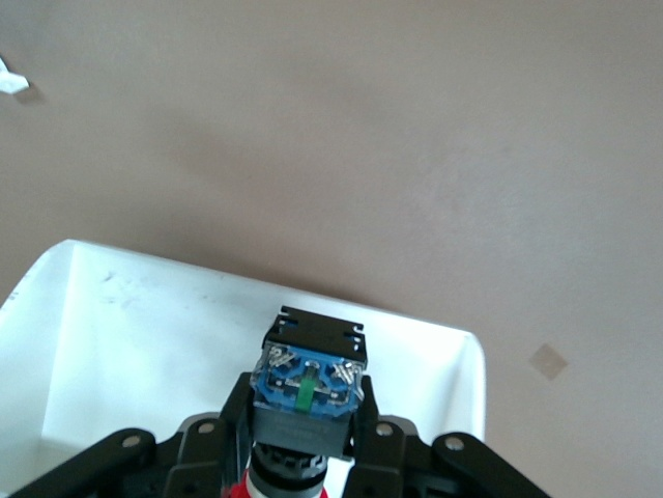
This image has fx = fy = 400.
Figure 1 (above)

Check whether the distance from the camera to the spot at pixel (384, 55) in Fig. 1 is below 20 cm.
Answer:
no
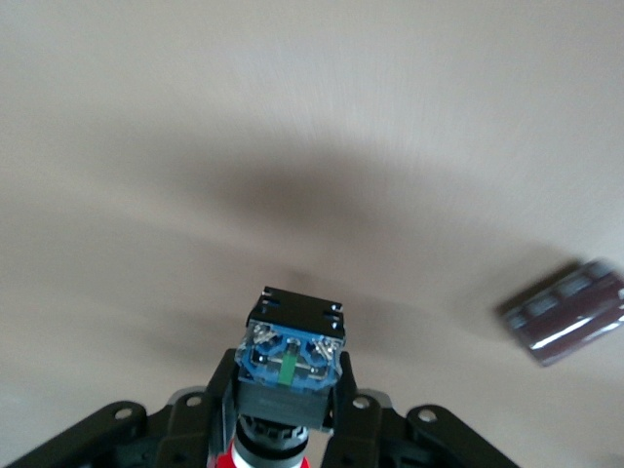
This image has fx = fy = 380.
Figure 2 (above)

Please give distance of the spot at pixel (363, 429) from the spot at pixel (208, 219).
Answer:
Roughly 12.3 cm in a straight line.
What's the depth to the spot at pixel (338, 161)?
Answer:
It's about 17.9 cm away.
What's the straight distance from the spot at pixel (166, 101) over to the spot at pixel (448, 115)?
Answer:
13.1 cm
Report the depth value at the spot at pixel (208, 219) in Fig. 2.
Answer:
Its depth is about 18.7 cm.
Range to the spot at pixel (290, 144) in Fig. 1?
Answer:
The spot at pixel (290, 144) in Fig. 1 sits about 37.4 cm away.
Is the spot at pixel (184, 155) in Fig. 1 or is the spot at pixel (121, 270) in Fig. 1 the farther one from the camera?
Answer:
I'd go with the spot at pixel (184, 155) in Fig. 1.
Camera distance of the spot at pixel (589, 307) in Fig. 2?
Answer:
The spot at pixel (589, 307) in Fig. 2 sits about 16.8 cm away.
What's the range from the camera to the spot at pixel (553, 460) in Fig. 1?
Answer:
That's 37.5 cm.
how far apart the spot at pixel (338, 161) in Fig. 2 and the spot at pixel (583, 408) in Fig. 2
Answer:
Estimated: 18.9 cm.
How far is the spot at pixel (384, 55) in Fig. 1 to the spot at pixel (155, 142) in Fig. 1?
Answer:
Around 22.9 cm, point to point.
